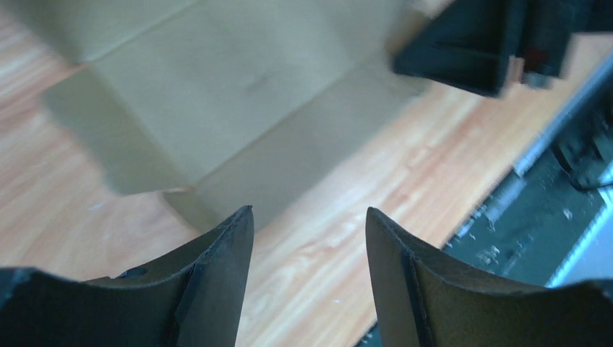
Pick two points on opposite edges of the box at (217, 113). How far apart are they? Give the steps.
Real span ≈ 22.9 cm
Endpoints: (52, 113), (399, 113)
Apparent span = 399 − 52 = 347 px
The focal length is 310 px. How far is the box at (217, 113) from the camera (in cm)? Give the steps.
Distance from the camera = focal length × real span ÷ apparent span = 310 × 22.9 ÷ 347 = 20.5 cm
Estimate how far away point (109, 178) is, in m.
0.18
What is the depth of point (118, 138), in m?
0.19
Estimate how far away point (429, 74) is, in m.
0.22
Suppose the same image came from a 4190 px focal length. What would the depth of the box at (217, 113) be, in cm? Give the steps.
Distance from the camera = focal length × real span ÷ apparent span = 4190 × 22.9 ÷ 347 = 276.5 cm
